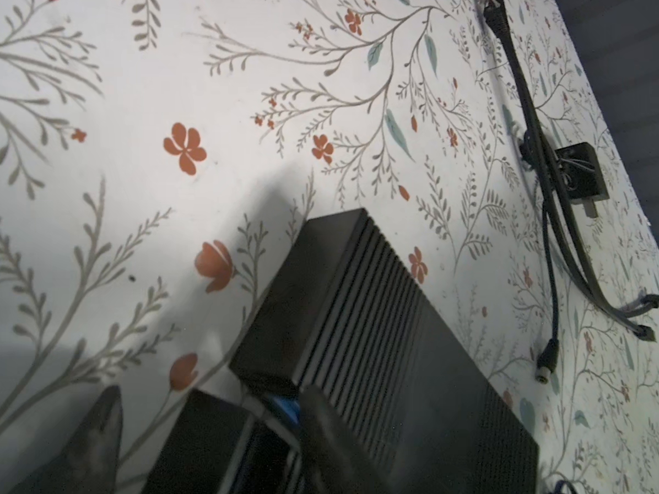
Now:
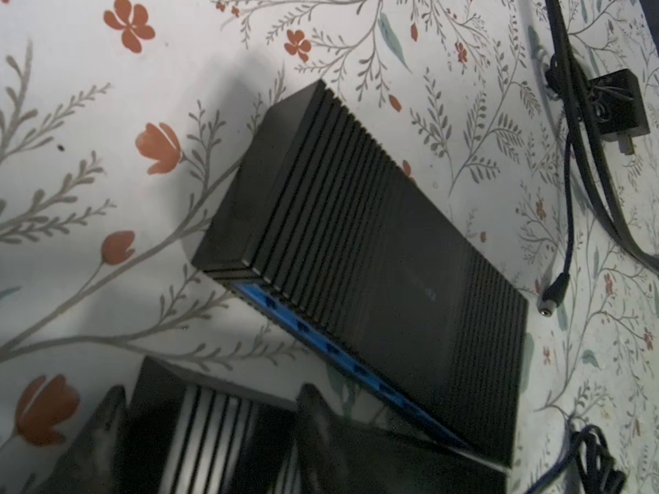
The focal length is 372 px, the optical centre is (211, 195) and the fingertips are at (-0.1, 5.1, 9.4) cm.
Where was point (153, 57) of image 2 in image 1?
[205, 177]
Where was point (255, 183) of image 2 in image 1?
[298, 294]
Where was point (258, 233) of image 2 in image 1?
[306, 354]
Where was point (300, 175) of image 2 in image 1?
[343, 300]
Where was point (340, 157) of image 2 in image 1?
[377, 282]
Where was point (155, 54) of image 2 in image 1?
[207, 174]
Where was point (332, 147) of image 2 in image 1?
[370, 273]
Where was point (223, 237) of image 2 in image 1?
[271, 349]
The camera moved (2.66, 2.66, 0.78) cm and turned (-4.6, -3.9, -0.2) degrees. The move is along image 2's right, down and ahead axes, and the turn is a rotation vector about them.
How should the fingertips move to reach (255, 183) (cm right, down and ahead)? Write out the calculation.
Same point in image 1: (298, 294)
Lens distortion: small, but non-square pixels can throw off triangulation
Depth by eye: about 11.6 cm
Right of the camera = (x - centre x) * depth / focal length = (255 - 211) * 11.6 / 372 = 1.4 cm
Down from the camera = (y - centre y) * depth / focal length = (183 - 195) * 11.6 / 372 = -0.4 cm
From the fingertips = (right, down, depth) - fingertips = (1.4, -0.4, 11.6) - (-0.1, 5.1, 9.4) = (1.5, -5.5, 2.2) cm
Would closing now pinch that exact spot? no
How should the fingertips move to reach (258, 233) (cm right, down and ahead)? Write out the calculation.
Same point in image 1: (306, 354)
Lens distortion: small, but non-square pixels can throw off triangulation
Depth by eye: about 10.1 cm
Right of the camera = (x - centre x) * depth / focal length = (258 - 211) * 10.1 / 372 = 1.3 cm
Down from the camera = (y - centre y) * depth / focal length = (233 - 195) * 10.1 / 372 = 1.0 cm
From the fingertips = (right, down, depth) - fingertips = (1.3, 1.0, 10.1) - (-0.1, 5.1, 9.4) = (1.4, -4.1, 0.7) cm
Would closing now pinch that exact spot? no
